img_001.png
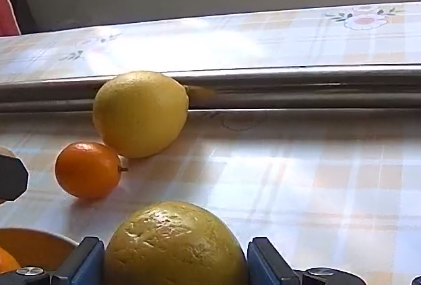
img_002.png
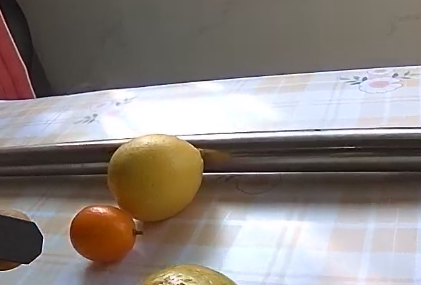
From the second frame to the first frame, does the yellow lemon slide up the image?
Yes.
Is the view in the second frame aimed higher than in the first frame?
Yes.
